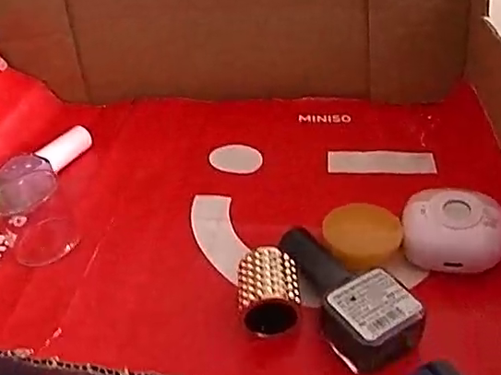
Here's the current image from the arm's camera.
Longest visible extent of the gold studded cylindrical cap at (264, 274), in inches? 1.5
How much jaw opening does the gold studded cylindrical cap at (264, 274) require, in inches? 0.9
